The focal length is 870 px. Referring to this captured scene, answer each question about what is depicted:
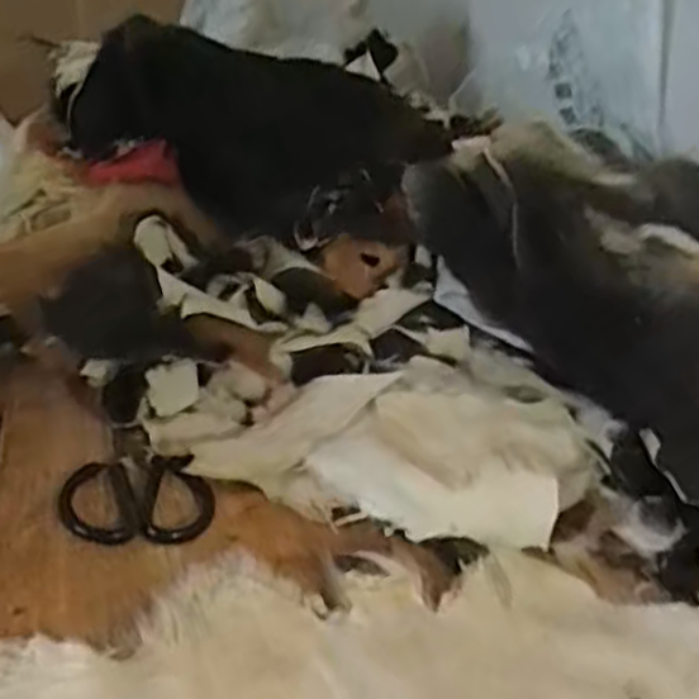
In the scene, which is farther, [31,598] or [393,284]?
[393,284]

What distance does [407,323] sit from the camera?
762 mm

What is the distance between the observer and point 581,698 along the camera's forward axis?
1.639 ft

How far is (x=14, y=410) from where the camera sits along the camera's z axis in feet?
2.400

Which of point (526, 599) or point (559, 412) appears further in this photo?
point (559, 412)

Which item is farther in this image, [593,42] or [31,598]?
[593,42]

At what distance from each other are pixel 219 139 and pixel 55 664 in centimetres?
76.1

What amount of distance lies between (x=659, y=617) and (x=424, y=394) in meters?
0.225

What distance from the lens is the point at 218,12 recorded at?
4.140 ft

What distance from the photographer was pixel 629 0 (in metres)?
0.984

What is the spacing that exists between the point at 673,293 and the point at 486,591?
0.325m

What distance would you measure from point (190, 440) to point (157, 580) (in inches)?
6.20

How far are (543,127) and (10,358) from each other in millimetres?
577

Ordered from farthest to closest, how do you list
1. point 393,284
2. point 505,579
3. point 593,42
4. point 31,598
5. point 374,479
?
point 593,42 > point 393,284 > point 374,479 > point 505,579 > point 31,598

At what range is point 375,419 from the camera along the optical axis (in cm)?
66.7

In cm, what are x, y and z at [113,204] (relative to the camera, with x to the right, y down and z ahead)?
(-24.7, -15.1, 89.5)

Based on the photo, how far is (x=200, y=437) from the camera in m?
0.694

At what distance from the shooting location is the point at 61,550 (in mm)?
573

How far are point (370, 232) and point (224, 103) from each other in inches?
13.92

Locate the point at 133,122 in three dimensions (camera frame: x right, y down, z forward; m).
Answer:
(-0.253, -0.265, 1.005)

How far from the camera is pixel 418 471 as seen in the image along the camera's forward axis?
0.637 meters

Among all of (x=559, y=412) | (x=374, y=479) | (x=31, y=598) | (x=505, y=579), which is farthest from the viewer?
(x=559, y=412)

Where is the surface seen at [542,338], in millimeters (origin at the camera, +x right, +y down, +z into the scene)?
(163, -8, 758)
